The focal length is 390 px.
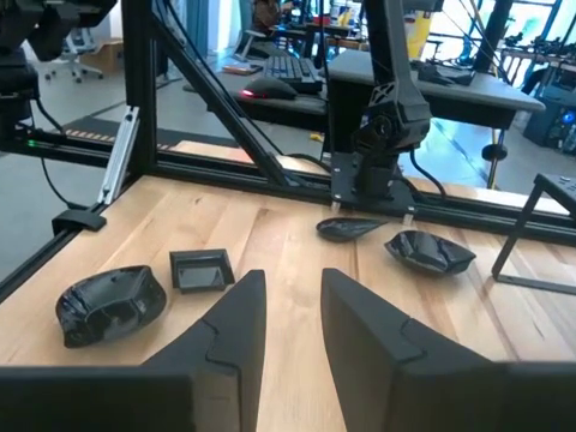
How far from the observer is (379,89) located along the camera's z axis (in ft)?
1.78

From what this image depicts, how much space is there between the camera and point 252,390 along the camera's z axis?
7.6 centimetres

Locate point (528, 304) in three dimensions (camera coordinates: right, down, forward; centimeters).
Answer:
(27.0, 9.9, 45.6)

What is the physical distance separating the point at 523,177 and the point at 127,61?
3.50 m

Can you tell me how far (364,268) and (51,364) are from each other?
1.092 ft

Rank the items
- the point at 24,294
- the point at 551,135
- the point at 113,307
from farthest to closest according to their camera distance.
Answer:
the point at 551,135
the point at 24,294
the point at 113,307

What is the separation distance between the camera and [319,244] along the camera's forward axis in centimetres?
50.1

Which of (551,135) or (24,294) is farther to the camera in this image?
(551,135)

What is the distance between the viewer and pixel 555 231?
599 millimetres

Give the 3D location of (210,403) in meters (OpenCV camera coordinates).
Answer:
(-0.008, 0.018, 0.038)

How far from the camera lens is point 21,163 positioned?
2.40 meters

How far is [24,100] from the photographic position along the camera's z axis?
0.60 meters

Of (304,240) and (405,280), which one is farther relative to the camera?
(304,240)

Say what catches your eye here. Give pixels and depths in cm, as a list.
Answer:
- blob plate (113, 300): 32.7 cm

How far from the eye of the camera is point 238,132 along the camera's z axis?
0.57 meters

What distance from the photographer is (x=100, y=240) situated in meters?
0.44

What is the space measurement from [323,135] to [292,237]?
19.25 inches

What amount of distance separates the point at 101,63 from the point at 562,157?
522.6 cm
